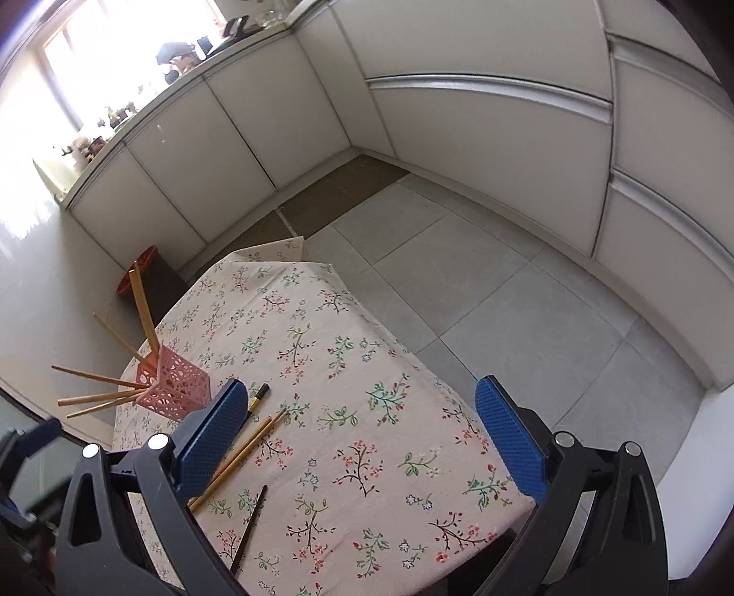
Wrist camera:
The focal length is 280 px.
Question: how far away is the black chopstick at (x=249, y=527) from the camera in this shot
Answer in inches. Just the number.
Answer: 8.7

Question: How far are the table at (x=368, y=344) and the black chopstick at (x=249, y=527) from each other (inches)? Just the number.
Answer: 10.2

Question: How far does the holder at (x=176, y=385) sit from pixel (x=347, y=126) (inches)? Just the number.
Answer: 46.4

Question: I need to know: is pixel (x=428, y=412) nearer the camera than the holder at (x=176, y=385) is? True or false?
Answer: True

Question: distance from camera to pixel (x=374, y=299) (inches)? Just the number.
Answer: 27.6

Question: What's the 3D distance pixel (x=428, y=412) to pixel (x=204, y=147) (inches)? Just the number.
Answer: 46.3

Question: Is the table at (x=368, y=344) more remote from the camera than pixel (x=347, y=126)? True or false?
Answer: False

